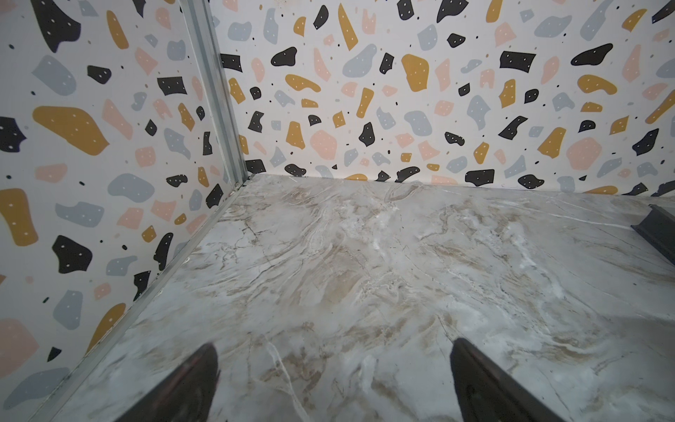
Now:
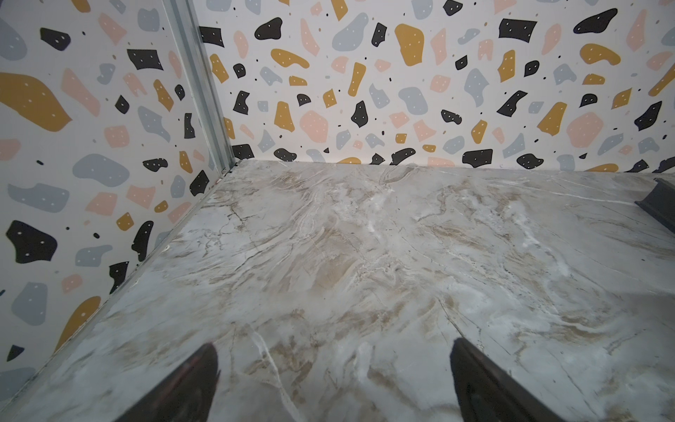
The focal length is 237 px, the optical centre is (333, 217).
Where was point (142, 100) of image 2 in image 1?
[168, 122]
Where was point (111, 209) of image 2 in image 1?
[138, 222]
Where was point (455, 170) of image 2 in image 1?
[458, 188]
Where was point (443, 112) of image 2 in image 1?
[446, 134]
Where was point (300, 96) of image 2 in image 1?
[311, 117]
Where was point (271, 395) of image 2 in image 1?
[284, 401]
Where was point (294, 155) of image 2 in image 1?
[304, 170]
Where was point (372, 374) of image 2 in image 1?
[376, 385]
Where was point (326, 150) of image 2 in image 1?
[334, 166]
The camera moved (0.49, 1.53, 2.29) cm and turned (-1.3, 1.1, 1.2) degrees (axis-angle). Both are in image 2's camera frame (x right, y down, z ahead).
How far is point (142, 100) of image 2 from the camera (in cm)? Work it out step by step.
Match in image 1: (168, 122)
Lens distortion: small, but non-square pixels can throw off triangulation
Depth by eye ≈ 33.3 cm
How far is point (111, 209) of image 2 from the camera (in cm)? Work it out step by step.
Match in image 1: (138, 222)
Lens distortion: small
Without the rotation = (138, 222) rotated by (1.3, -1.1, -1.2) degrees = (130, 221)
Disparity in x = 130 − 111 = 19 px
Pixels from centre = 130 − 333 = -203 px
Depth = (focal length × move right − pixels from centre × move ahead) / disparity = (237 × 0.49 − (-203) × 2.29) / 19 = (116.13 − (-464.87)) / 19 = 581 / 19 = 30.6 cm
